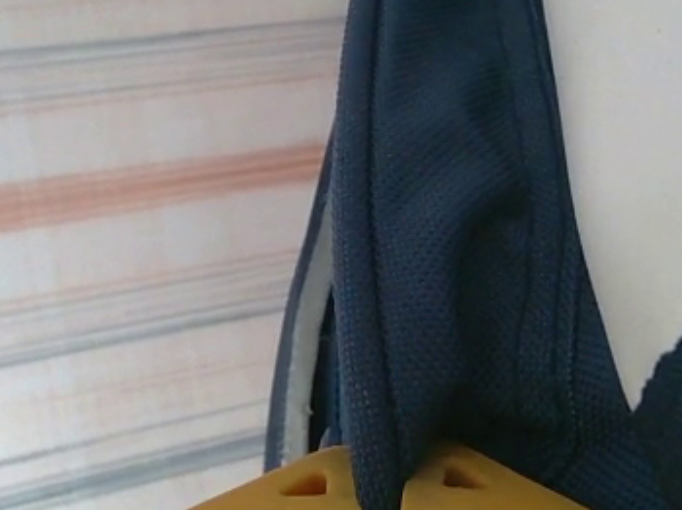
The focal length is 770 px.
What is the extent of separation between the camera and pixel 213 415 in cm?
62.5

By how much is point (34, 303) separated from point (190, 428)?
0.503 feet

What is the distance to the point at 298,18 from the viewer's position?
0.616m

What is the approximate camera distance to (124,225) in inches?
23.51

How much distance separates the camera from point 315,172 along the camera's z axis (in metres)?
0.631

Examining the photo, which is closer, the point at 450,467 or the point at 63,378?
the point at 450,467

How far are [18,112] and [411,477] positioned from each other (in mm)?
563

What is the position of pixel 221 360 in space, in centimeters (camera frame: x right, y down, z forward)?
(-9.4, 8.3, 62.3)

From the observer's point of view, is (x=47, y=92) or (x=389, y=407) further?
(x=47, y=92)

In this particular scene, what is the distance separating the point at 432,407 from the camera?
0.084 m

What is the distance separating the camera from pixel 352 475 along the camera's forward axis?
0.270 ft

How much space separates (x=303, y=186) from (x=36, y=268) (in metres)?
0.212

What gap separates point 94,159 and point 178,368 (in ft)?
0.572

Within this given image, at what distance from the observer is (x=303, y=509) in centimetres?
7.7

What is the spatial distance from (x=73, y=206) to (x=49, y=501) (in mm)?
224

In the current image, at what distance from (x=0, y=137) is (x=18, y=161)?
0.021 metres

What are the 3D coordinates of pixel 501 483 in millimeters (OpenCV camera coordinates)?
(17, 24, 80)

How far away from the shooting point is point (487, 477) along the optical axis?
8.1 cm

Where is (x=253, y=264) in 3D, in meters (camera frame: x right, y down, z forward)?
(-0.070, 0.007, 0.623)

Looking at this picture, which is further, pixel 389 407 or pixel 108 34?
pixel 108 34

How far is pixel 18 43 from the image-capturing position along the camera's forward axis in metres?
0.567
